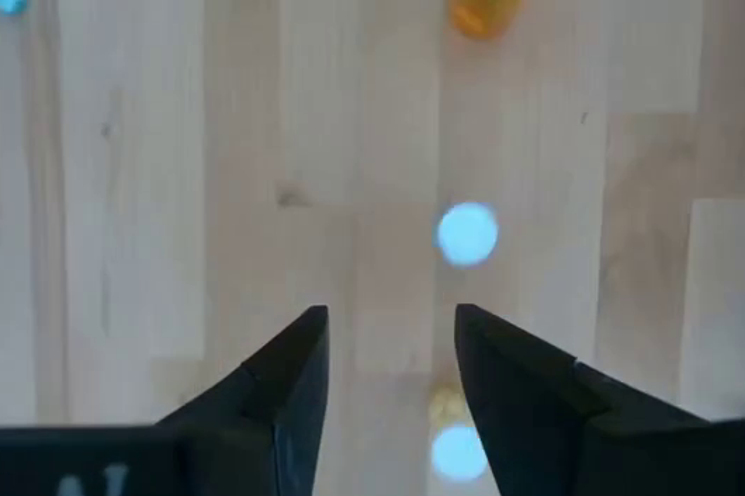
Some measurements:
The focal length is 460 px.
L/R of the yellow bottle at (488, 25) w.r.t. gripper - right
Wrist camera up/down from the tool axis toward the yellow bottle at (488, 25) - up
axial distance tip to the yellow bottle at (488, 25) - 18.4 cm
